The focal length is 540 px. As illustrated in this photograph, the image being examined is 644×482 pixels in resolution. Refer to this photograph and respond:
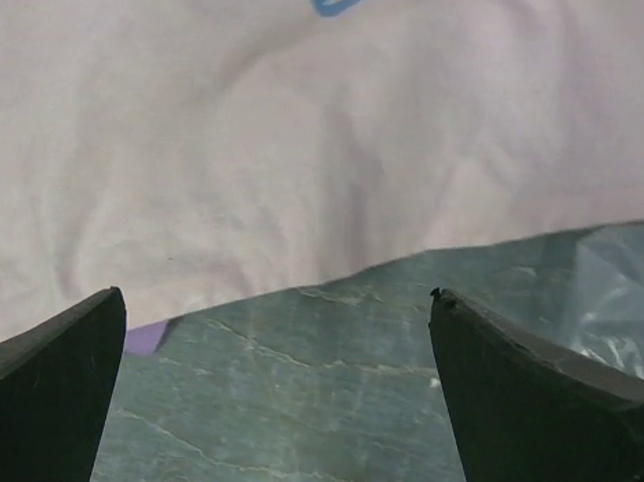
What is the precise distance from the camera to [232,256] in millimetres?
278

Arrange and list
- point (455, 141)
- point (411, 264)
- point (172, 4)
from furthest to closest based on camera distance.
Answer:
point (411, 264)
point (455, 141)
point (172, 4)

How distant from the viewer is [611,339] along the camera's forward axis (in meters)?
0.301

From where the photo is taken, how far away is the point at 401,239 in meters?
0.286

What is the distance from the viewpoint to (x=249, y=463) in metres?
0.305

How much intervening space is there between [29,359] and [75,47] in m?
0.228

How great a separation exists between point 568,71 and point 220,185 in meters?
0.180

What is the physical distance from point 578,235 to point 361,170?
121 mm

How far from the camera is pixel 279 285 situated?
0.920 feet

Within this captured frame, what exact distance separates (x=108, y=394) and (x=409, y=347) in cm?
19.6

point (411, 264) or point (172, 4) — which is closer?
point (172, 4)

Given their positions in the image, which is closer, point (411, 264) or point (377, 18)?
point (377, 18)

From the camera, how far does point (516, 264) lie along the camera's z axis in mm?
294

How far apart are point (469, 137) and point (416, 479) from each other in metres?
0.191

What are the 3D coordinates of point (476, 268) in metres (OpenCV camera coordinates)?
(0.081, 0.015, 0.294)

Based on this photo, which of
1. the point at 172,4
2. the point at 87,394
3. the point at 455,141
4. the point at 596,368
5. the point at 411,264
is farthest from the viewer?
the point at 411,264

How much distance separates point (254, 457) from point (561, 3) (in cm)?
28.5

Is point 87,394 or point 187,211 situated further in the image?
point 187,211

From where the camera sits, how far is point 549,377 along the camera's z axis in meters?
0.089

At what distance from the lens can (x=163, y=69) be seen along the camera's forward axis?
0.265m

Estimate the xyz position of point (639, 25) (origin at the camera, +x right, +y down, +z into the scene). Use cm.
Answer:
(15.3, -10.4, 27.0)

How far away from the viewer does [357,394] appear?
301 millimetres

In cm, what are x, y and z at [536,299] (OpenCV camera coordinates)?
(11.4, 3.1, 29.7)
